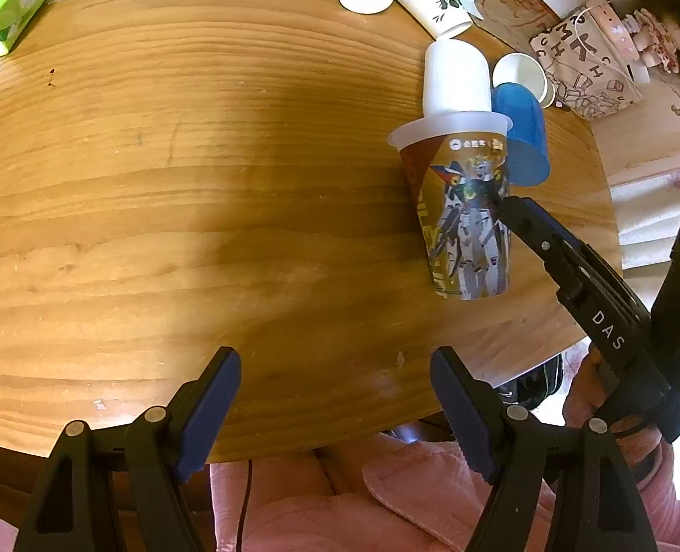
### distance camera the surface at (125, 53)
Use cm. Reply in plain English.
Maybe 14.3 cm.

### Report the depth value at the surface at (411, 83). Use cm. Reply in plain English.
Roughly 23.4 cm from the viewpoint.

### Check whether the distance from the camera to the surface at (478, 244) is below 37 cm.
Yes

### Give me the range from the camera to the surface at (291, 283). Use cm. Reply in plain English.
Roughly 18.3 cm from the viewpoint.

